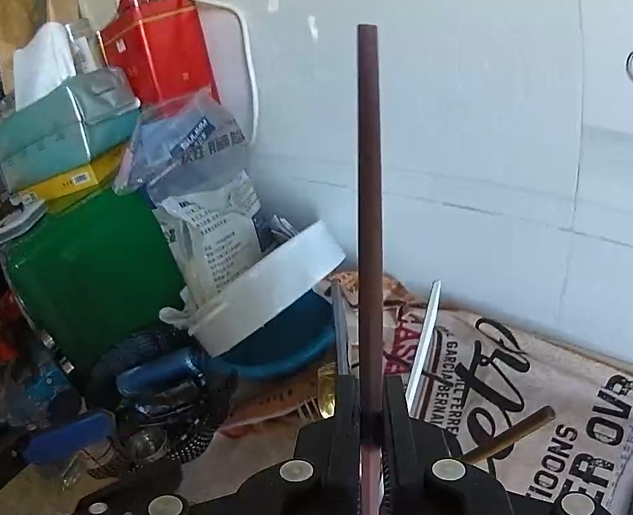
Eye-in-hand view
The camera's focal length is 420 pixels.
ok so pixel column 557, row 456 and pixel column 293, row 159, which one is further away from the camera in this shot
I think pixel column 293, row 159.

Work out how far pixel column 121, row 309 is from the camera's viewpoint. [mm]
About 446 millimeters.

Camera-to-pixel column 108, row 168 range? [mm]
462 millimeters from the camera.

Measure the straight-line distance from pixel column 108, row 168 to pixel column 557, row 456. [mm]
approx 581 millimeters

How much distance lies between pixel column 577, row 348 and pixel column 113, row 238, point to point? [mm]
Roughly 499 millimeters in a straight line.

